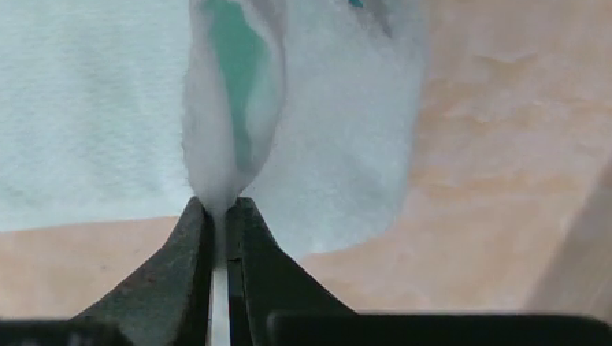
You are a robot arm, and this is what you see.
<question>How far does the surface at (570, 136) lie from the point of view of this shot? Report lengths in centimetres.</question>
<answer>approx. 28.3 cm</answer>
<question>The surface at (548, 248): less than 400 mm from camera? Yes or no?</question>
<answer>yes</answer>
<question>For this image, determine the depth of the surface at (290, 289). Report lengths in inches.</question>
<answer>approx. 3.5 in</answer>
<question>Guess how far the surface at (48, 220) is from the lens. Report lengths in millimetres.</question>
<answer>approx. 252 mm</answer>
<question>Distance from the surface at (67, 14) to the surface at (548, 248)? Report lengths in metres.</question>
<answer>approx. 0.252 m</answer>
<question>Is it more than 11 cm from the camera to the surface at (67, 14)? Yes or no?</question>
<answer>yes</answer>
